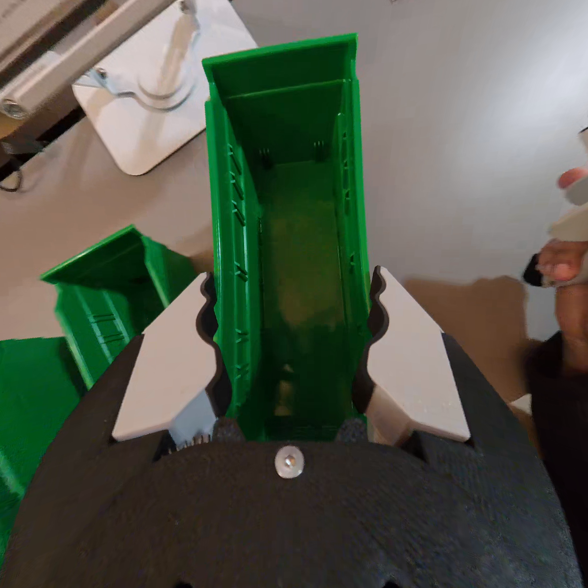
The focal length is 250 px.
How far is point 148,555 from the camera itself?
39 millimetres

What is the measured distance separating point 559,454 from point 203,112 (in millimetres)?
560

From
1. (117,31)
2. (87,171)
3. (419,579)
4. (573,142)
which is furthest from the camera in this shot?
(87,171)

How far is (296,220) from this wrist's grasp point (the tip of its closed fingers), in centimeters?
10.8

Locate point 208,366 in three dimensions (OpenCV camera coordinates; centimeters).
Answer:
(-2.6, 2.2, 7.5)

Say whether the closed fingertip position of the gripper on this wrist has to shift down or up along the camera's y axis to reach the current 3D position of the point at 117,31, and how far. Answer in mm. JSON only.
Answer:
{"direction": "up", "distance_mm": 170}

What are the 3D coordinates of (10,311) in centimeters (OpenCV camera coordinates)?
(-40.0, 2.4, 34.8)

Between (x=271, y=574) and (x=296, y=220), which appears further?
(x=296, y=220)

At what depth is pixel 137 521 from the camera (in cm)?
4.2

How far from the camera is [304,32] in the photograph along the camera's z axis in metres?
0.293

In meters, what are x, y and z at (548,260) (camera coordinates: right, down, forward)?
(0.221, -0.029, 0.215)

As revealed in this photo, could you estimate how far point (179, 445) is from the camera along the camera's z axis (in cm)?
6.3

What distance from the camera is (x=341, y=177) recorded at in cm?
19.6

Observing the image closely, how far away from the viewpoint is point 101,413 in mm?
62

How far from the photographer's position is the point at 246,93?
0.623ft

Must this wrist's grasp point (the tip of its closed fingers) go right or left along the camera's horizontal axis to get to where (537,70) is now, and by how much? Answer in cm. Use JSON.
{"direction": "right", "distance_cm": 26.2}

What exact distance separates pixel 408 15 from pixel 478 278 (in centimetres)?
30.8

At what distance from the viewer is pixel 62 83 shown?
0.598ft

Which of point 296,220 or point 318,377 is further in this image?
point 296,220

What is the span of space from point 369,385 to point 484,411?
0.094 ft

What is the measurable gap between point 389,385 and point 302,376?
164 mm

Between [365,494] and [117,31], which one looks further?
[117,31]

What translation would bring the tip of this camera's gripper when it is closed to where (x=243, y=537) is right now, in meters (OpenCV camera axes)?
(-0.008, 0.055, -0.112)

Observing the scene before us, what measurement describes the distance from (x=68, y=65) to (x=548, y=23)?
0.457 meters

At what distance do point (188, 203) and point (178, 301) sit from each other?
0.259 m

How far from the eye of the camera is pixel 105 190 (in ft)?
1.078

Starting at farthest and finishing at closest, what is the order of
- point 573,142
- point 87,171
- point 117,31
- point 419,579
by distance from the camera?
point 87,171, point 573,142, point 117,31, point 419,579
